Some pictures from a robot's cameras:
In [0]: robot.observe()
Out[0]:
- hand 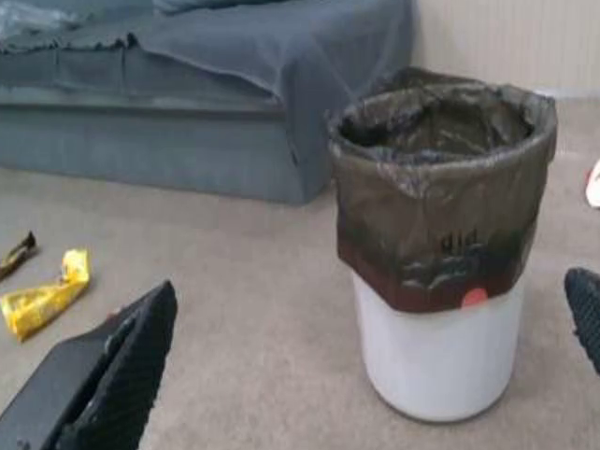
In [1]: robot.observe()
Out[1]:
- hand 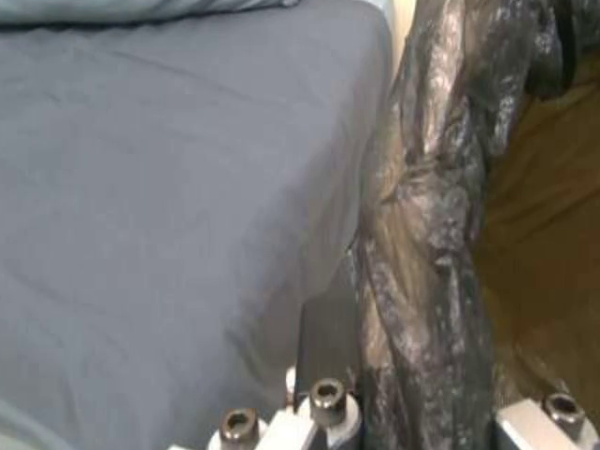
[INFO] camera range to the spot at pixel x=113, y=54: 27.8 in
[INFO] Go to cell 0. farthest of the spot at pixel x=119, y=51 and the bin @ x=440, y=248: The spot at pixel x=119, y=51
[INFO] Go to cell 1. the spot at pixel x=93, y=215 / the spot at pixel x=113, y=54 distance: 12.5 in
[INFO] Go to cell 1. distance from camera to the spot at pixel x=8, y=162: 20.5 in
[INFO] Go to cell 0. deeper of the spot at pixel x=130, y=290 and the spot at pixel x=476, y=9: The spot at pixel x=476, y=9
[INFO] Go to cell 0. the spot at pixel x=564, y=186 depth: 38.4 in
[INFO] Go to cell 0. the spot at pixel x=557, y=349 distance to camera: 23.0 in
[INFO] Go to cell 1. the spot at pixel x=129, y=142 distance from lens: 21.3 in
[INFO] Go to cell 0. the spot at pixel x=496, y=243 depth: 17.6 in
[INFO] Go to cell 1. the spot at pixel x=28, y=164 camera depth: 20.4 in
